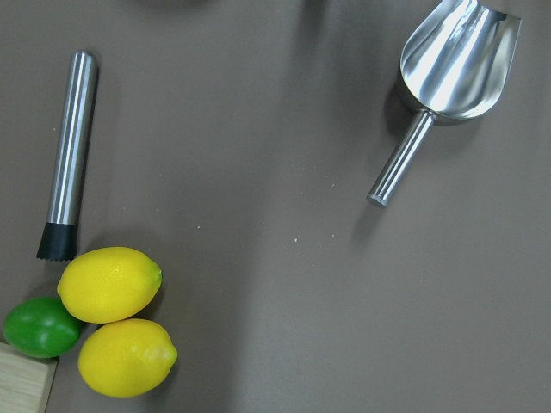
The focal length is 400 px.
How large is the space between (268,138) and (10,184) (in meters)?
0.27

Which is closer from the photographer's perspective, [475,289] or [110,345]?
[110,345]

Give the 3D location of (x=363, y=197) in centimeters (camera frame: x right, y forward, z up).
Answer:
(8.6, 39.2, 0.8)

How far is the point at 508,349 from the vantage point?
38.1 cm

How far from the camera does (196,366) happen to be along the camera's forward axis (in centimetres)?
39.0

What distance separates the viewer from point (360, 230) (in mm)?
391

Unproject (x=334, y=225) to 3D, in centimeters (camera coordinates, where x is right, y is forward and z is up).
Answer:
(5.7, 39.2, -2.0)

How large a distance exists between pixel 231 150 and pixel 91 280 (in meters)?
0.17

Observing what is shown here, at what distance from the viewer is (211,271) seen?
1.292ft

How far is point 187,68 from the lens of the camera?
40.4 centimetres

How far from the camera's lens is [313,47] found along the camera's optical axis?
15.77 inches

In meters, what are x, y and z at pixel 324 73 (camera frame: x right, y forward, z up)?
(0.048, 0.399, 0.132)

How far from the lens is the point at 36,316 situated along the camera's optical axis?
1.162 ft

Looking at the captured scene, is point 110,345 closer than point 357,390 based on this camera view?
Yes

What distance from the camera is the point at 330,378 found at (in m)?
0.39

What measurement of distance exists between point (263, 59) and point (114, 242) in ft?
0.78

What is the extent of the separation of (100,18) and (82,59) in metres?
0.06

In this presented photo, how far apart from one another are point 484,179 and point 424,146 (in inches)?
2.61

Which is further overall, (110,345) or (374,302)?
(374,302)

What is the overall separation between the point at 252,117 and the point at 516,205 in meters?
0.27

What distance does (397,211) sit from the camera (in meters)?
0.39
